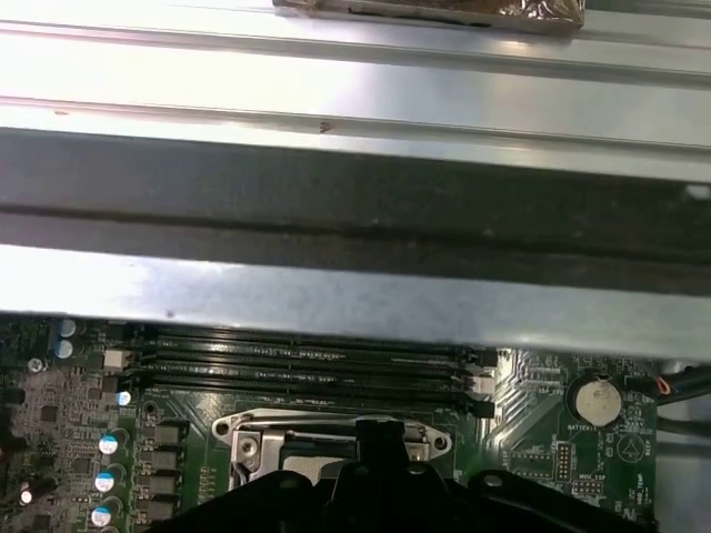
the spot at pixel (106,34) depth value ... 22 centimeters
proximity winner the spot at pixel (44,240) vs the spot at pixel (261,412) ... The spot at pixel (44,240)
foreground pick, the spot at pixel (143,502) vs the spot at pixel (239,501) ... The spot at pixel (239,501)
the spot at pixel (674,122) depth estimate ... 23 centimeters
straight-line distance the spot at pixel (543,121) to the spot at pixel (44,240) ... 24 centimeters
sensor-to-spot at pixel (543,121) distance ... 23 centimeters
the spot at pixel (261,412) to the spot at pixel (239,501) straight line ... 9 centimeters
